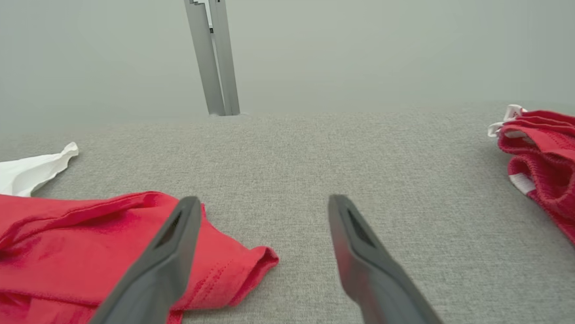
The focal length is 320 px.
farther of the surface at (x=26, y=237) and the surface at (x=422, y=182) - The surface at (x=422, y=182)
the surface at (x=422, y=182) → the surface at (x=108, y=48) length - 67.6 centimetres
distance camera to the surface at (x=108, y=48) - 66.0 centimetres
